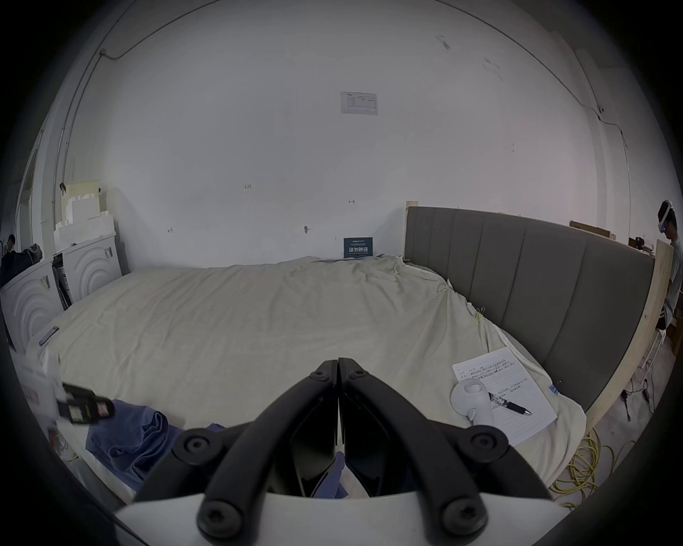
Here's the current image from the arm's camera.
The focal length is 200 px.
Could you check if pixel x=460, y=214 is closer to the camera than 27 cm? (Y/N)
N

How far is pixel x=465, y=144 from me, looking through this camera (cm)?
104.1

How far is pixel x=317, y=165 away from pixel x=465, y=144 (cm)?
102.5

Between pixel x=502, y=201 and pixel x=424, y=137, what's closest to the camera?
pixel x=424, y=137

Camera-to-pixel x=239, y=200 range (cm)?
106.1

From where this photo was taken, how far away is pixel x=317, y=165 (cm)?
104.6

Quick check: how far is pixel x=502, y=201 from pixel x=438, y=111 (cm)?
84.0

